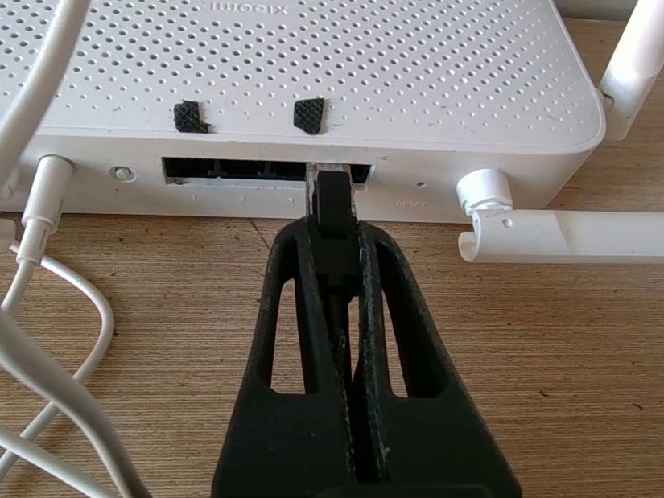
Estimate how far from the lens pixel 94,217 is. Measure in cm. 14.9
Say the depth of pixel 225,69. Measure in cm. 13.9
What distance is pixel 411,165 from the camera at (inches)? 5.6
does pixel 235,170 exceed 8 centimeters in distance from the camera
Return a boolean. True
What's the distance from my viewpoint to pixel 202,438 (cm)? 12.1
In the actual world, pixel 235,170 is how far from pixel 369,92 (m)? 0.042
